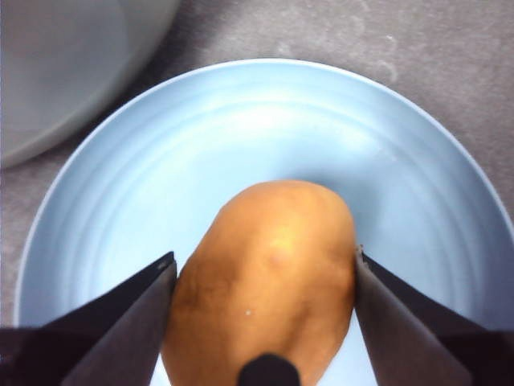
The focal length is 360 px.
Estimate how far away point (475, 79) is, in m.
0.17
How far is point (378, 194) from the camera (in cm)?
16.3
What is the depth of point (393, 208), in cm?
16.1
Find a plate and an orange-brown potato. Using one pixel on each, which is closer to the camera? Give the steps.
Plate: pixel (138, 195), depth ~ 17.2 cm
Orange-brown potato: pixel (265, 285), depth ~ 9.6 cm
Depths: 9.6 < 17.2
Closer: orange-brown potato
